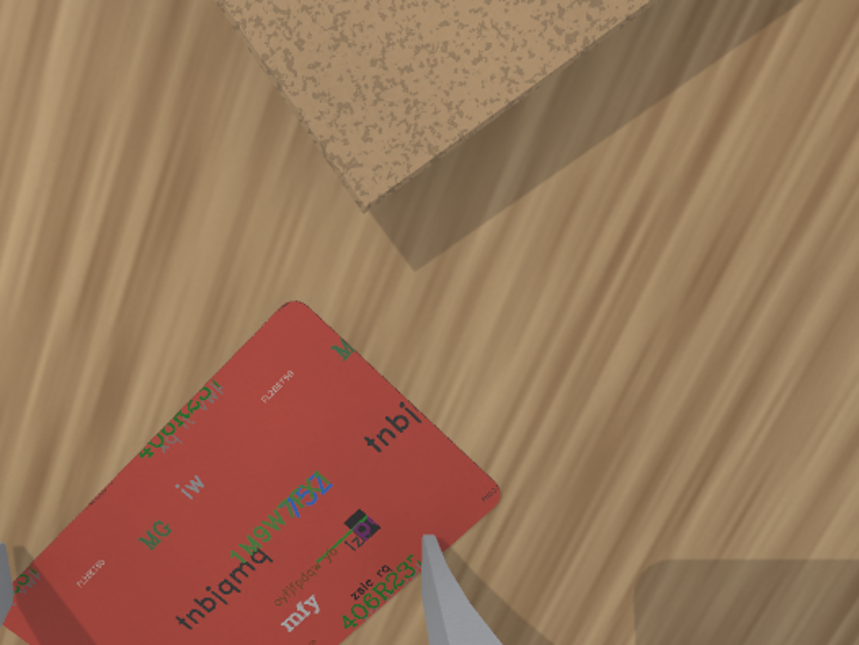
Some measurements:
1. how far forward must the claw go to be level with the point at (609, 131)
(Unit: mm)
About 6 millimetres
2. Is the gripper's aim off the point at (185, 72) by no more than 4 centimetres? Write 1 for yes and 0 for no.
0
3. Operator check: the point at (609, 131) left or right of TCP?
Right
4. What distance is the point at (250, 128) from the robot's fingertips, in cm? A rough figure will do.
About 8 centimetres
